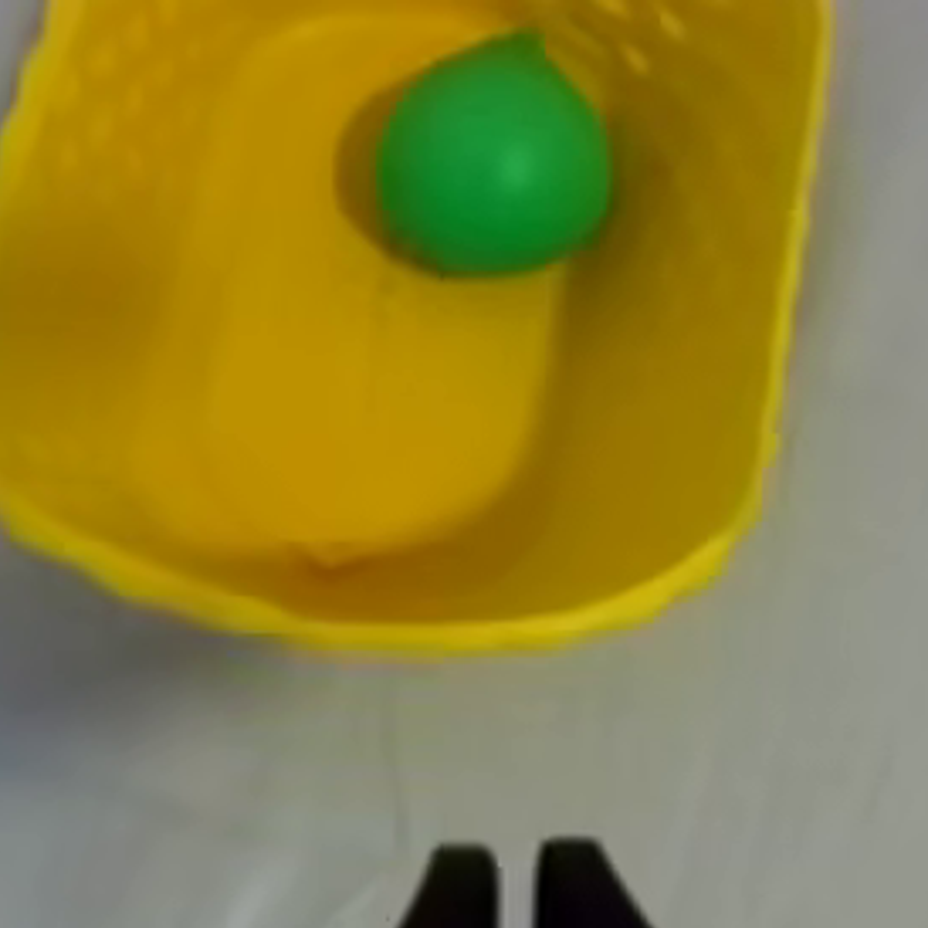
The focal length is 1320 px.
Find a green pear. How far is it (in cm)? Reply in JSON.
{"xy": [496, 160], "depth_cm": 34.3}
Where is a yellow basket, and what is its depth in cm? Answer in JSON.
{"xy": [689, 557], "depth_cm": 28.6}
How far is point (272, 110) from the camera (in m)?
0.387
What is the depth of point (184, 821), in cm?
39.0
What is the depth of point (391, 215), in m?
0.360
